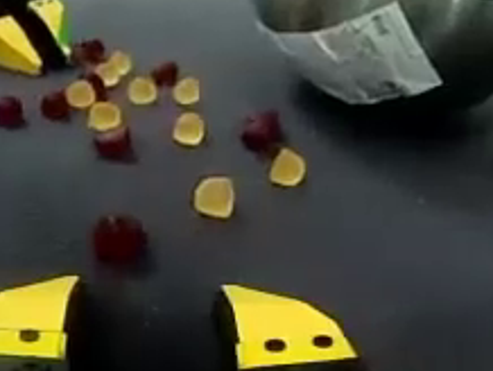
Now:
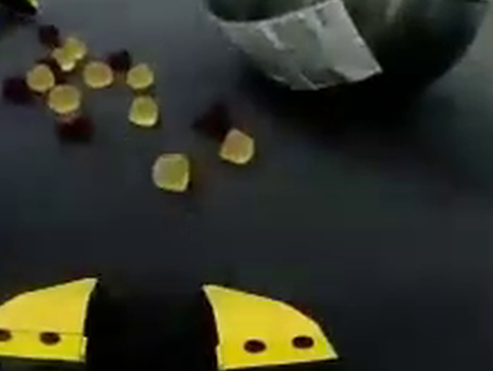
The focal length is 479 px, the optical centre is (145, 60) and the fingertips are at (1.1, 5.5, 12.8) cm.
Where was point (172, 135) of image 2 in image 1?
[219, 154]
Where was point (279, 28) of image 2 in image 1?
[333, 38]
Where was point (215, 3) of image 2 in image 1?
[267, 12]
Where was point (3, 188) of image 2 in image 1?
[33, 212]
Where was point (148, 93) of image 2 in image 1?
[194, 110]
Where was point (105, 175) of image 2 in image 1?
[143, 196]
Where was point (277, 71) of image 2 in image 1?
[331, 84]
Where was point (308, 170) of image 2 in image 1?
[361, 190]
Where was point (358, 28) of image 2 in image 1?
[417, 36]
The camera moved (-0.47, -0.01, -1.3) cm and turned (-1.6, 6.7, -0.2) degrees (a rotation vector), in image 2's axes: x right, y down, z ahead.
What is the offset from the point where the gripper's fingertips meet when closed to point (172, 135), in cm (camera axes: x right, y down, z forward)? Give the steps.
Match in image 1: (219, 154)
Lens distortion: too large to triangulate
Depth ≈ 22.5 cm
Right of the camera = (x - centre x) × depth / focal length = (172 - 145) × 22.5 / 479 = 1.3 cm
Down from the camera = (y - centre y) × depth / focal length = (135 - 60) × 22.5 / 479 = 3.5 cm
Offset = (right, down, depth) - fingertips = (1.3, 3.5, 22.5) - (1.1, 5.5, 12.8) = (0.2, -2.0, 9.7) cm
Between the fingers? no
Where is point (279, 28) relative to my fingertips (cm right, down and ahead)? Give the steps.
Match in image 1: (333, 38)
Lens distortion: too large to triangulate
Depth ≈ 23.3 cm
Right of the camera ≈ 6.7 cm
Down from the camera ≈ -1.6 cm
Offset = (right, down, depth) - fingertips = (6.7, -1.6, 23.3) - (1.1, 5.5, 12.8) = (5.6, -7.1, 10.5) cm
Between the fingers? no
